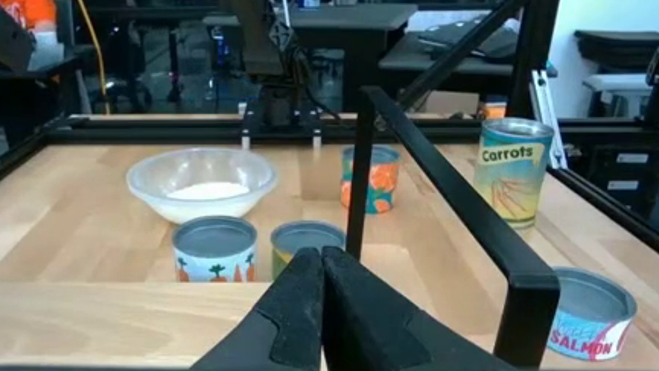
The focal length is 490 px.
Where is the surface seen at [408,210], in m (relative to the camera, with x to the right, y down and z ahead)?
(0.084, 0.027, 0.551)

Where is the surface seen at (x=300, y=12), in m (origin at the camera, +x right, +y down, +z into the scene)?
(-0.072, -0.416, 1.181)

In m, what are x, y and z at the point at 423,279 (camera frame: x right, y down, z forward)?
(0.078, 0.079, 0.428)

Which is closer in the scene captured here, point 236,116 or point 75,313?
point 75,313

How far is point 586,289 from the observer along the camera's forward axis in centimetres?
38.3

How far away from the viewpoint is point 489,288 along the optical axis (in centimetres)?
42.2

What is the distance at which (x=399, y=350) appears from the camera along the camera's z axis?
64mm

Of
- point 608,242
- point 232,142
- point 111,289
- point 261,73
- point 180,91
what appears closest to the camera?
point 111,289

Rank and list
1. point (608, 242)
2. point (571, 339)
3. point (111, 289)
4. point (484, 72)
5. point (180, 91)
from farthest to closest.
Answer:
point (180, 91) > point (484, 72) > point (608, 242) > point (571, 339) > point (111, 289)

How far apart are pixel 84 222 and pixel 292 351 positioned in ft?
1.632

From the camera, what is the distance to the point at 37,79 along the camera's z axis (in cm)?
178.8

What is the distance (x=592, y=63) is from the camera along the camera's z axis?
9.682ft

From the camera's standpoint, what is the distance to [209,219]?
389 millimetres

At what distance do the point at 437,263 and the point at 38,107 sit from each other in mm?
1945

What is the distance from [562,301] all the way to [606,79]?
1.238 metres

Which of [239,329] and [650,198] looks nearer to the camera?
[239,329]

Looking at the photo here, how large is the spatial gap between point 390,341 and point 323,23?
1.060 metres

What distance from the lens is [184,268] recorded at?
1.131 feet

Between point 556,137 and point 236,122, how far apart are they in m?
0.471

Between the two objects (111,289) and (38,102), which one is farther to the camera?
(38,102)

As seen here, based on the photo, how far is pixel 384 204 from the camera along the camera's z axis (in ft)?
1.775

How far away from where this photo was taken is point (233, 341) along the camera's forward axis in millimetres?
64

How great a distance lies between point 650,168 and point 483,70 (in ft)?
1.146
